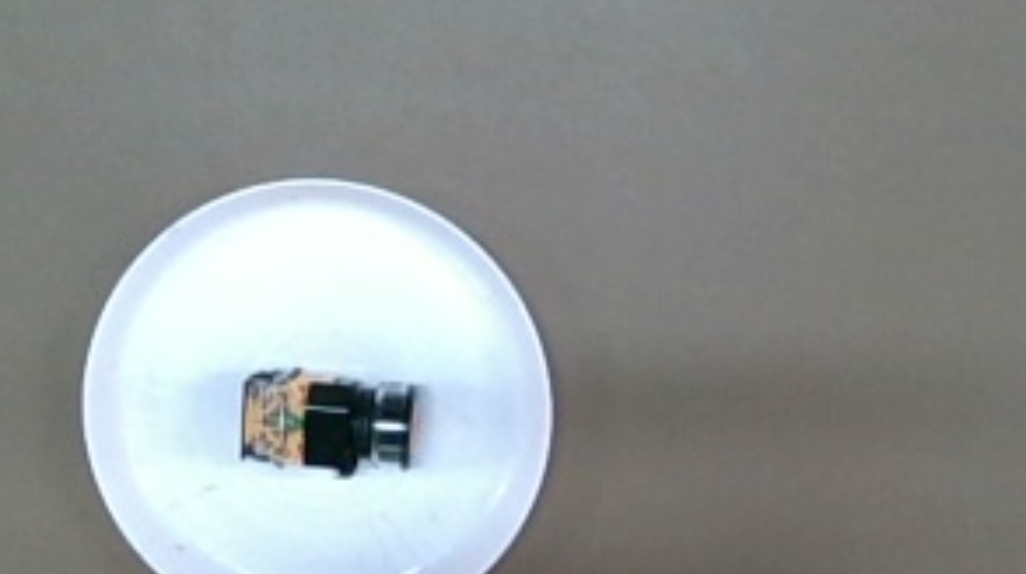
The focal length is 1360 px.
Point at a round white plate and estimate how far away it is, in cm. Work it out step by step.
Position in the image: (327, 274)
Opposite edges: (85, 407), (551, 407)
Size in pixels = 551 - 85 = 466 px
Actual size: about 18.5 cm
Distance = focal length * actual size / size in pixels = 1360 * 18.5 / 466 = 54.0 cm
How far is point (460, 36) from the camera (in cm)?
52.7
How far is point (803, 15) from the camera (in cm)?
52.7
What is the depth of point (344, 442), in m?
0.522
